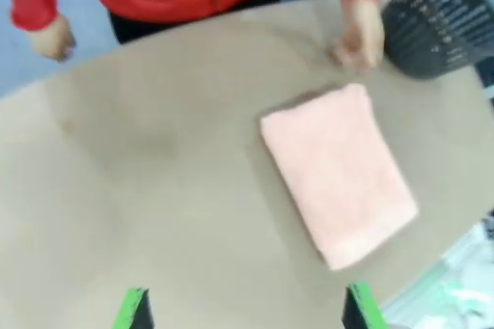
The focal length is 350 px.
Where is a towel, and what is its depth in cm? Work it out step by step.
Position in the image: (338, 180)
Opposite edges: (307, 100), (379, 246)
Size in pixels = √((379 − 307)² + (246 − 100)²) = 163 px
Real size ≈ 25.8 cm
Distance from the camera = focal length × real size ÷ size in pixels = 350 × 25.8 ÷ 163 = 55.4 cm
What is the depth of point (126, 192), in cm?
49.1
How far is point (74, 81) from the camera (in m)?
0.491
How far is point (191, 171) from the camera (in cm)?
52.3
